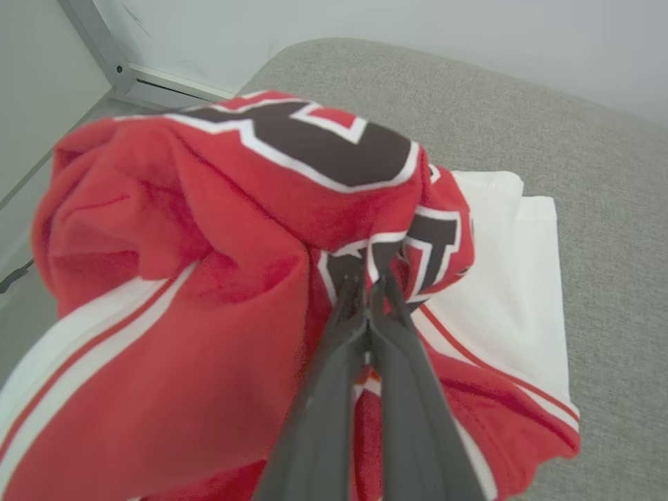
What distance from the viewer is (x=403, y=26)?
0.396m

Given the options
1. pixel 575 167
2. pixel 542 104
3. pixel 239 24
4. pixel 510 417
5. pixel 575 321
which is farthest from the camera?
pixel 239 24

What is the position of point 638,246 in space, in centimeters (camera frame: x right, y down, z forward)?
(15.5, -0.2, 15.8)

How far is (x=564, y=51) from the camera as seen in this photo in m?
0.345

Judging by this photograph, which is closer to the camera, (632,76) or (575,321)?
(575,321)

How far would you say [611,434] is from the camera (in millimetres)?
126

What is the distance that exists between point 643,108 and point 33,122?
2.771ft

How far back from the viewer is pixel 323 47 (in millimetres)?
261

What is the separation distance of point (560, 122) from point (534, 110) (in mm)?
19

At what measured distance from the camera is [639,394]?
129 millimetres

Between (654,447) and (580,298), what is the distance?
0.209 ft

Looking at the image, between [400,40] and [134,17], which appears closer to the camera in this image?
[400,40]

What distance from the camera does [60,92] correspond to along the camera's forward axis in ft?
1.810

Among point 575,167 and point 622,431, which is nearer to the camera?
point 622,431

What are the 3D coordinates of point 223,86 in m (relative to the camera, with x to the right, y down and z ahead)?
(-0.199, -0.296, 0.616)

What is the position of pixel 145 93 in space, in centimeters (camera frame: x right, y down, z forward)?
(-35.4, -29.6, 65.0)

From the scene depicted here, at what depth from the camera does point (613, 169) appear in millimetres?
182

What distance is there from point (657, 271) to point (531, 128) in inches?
4.22

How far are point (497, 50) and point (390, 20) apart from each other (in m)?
0.134

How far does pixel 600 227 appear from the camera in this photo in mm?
164

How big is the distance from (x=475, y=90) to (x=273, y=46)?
0.383 meters

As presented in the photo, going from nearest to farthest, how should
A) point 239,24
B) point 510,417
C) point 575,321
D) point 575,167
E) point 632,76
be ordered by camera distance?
point 510,417, point 575,321, point 575,167, point 632,76, point 239,24

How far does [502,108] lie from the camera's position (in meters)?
0.213
